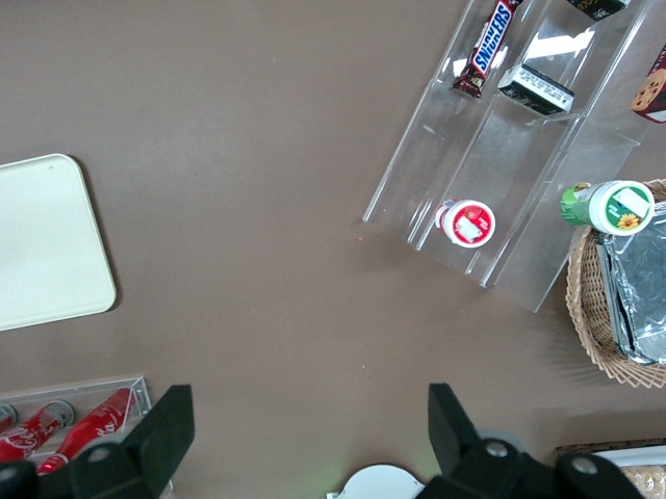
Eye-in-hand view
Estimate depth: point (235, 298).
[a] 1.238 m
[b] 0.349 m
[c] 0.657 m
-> c
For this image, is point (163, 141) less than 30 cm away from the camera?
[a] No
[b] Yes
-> a
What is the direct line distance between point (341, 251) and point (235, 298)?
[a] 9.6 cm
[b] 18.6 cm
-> b
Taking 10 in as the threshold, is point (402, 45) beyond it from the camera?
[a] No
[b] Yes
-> b
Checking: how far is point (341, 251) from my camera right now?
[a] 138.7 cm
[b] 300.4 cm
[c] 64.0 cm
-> c
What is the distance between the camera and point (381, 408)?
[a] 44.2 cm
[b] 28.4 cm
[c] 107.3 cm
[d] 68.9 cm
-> d
